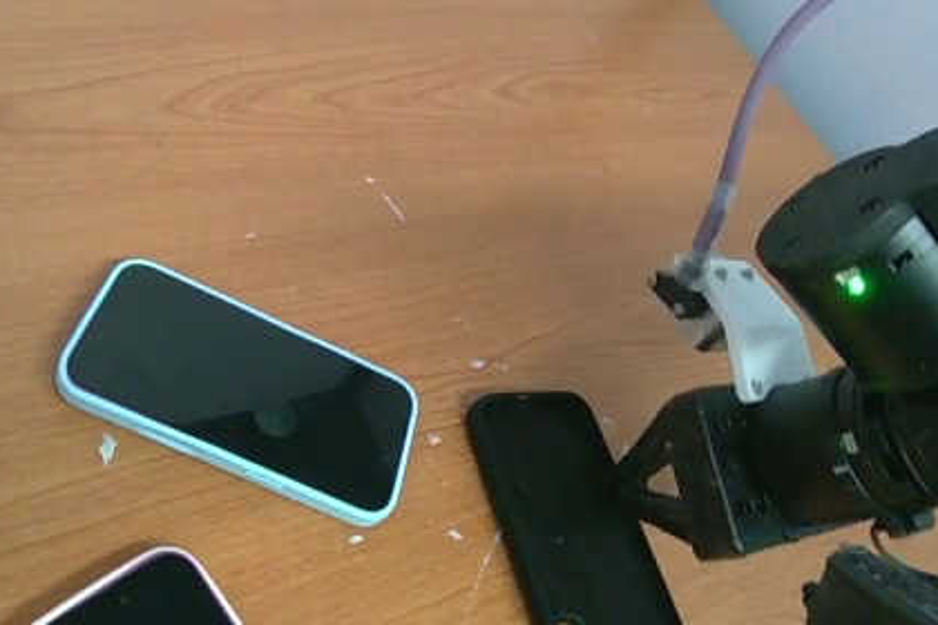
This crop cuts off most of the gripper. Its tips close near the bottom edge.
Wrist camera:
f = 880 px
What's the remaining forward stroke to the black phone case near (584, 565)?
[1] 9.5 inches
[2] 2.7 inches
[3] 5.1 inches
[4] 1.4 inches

[1] 9.5 inches

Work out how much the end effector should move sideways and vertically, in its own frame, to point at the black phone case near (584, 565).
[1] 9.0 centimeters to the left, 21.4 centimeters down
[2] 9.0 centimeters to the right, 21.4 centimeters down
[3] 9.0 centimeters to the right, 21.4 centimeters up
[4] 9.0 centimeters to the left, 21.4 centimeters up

[2] 9.0 centimeters to the right, 21.4 centimeters down

